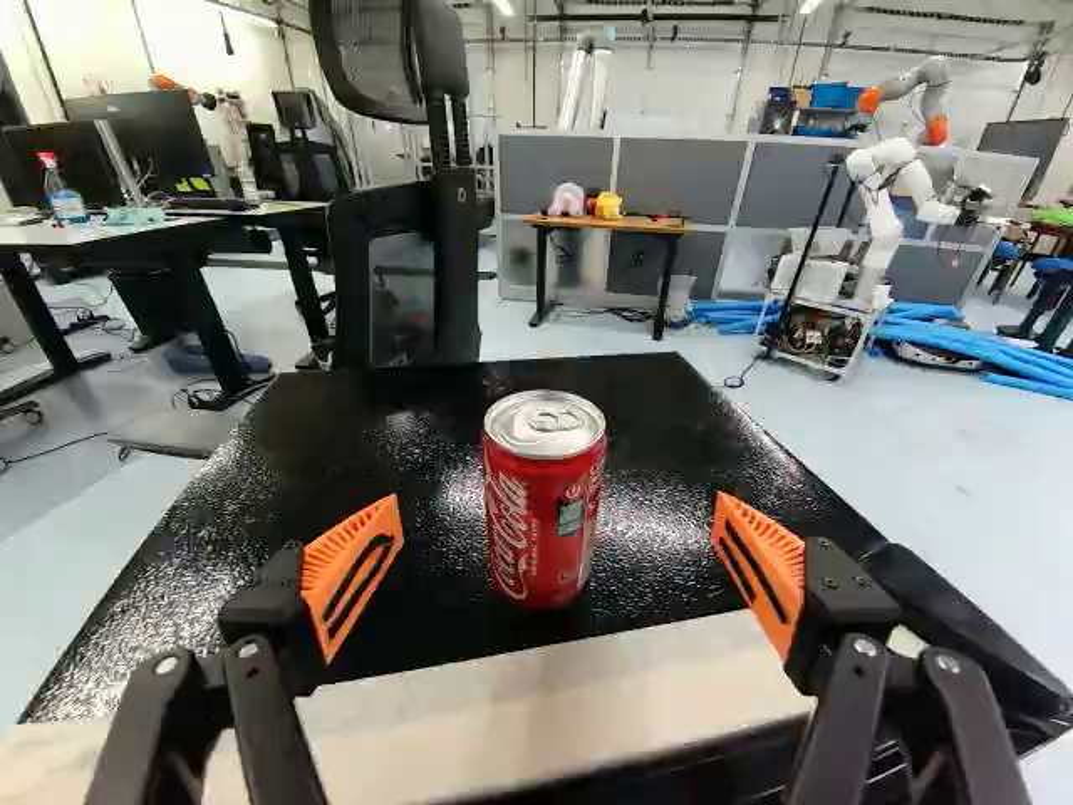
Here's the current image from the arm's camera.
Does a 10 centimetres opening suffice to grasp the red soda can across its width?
Yes.

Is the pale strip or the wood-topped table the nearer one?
The pale strip.

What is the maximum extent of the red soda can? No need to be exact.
About 12 centimetres.

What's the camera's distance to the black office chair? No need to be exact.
About 57 centimetres.

